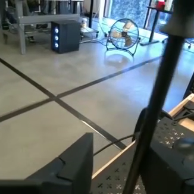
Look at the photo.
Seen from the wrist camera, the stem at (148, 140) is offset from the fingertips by 1.2 centimeters to the right.
